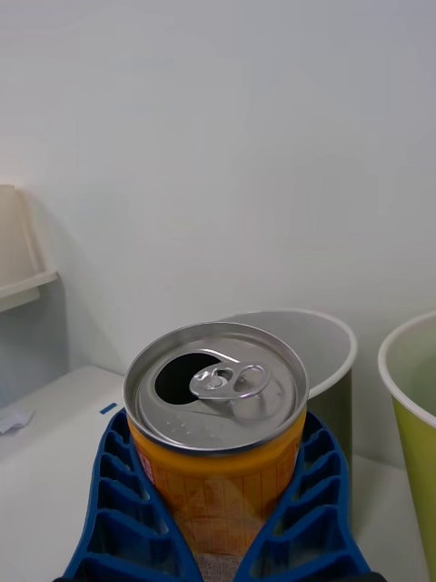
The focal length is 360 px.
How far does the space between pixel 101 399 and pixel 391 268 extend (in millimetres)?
652

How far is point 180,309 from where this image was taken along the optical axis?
616 mm

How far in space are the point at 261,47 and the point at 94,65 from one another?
1.012 feet

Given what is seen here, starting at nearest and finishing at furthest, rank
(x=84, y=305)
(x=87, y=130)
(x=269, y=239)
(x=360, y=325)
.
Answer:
(x=360, y=325) → (x=269, y=239) → (x=87, y=130) → (x=84, y=305)

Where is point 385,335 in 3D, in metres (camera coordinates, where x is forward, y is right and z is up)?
(0.393, 0.187, -0.048)

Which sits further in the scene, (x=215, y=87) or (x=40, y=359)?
(x=40, y=359)

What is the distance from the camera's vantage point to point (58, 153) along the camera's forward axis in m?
0.689

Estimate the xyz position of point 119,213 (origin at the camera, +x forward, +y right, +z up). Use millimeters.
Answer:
(632, -173, 139)

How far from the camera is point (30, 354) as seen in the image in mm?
1179

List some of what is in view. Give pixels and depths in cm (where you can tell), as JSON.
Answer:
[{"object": "can", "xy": [217, 427]}, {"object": "light green bin", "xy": [413, 427], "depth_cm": 22.6}, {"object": "gray bin", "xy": [318, 350], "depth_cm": 38.6}]

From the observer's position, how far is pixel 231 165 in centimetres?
44.4

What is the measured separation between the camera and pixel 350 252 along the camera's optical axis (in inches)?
15.08

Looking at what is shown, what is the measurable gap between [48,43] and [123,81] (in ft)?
0.659

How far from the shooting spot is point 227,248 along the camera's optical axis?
495mm

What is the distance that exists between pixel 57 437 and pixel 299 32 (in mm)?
729

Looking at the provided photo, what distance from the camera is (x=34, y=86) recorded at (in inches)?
25.99

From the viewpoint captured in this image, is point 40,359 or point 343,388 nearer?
point 343,388

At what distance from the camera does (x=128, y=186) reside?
590mm
